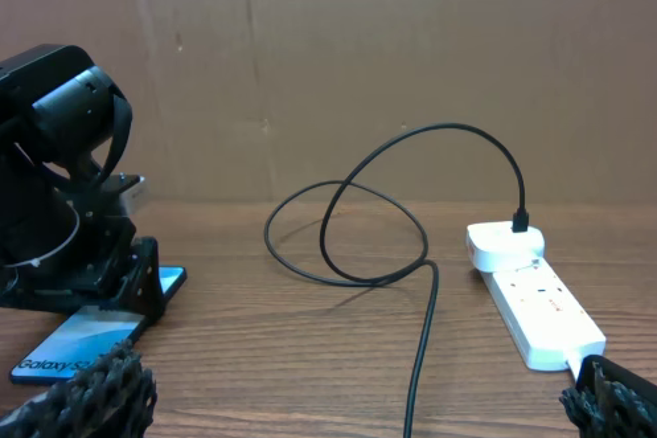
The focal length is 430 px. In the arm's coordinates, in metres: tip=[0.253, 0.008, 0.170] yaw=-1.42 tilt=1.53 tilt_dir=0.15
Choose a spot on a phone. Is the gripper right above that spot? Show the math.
Phone: pixel (86, 336)
Going straight down, the gripper lands: below the picture
Error right in the picture ≈ -0.246 m
Error up in the picture ≈ 0.209 m
Picture right, in the arm's axes = (cos(yaw), sin(yaw)) = (cos(-1.42), sin(-1.42)) = (0.150, -0.989)
Picture up, in the arm's axes = (-sin(yaw), cos(yaw)) = (0.989, 0.150)
Move = error right · picture right + error up · picture up = -0.246 · (0.150, -0.989) + 0.209 · (0.989, 0.150) = (0.170, 0.275) m
New position = tip + move = (0.253, 0.008) + (0.170, 0.275) = (0.423, 0.283) m
Distance to move = √(0.170² + 0.275²) = 0.323 m
Lined up (within 0.02 m)? 0.323 ≥ 0.02, so no
